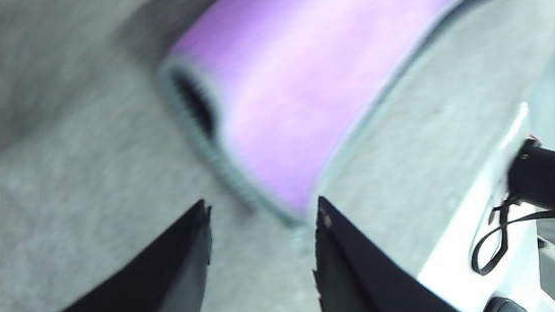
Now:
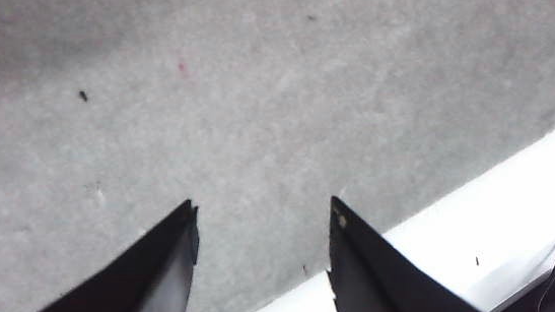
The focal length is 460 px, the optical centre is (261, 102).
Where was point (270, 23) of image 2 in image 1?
out of view
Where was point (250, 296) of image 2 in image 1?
out of view
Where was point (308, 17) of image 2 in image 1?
out of view
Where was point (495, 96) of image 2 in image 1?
out of view
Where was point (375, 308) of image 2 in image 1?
on the gripper
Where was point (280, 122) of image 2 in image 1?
out of view
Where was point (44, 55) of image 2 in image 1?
out of view
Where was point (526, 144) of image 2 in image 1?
out of view
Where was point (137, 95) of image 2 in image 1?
out of view
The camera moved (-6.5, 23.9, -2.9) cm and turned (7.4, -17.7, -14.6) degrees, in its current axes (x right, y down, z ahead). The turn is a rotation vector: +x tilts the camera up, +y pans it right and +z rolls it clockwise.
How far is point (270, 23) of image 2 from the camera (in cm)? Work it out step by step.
Same point in image 1: out of view, so can't triangulate
Depth by eye ≈ 22.1 cm
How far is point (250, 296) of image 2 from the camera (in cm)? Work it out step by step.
Same point in image 1: out of view, so can't triangulate
Depth by eye ≈ 25.5 cm
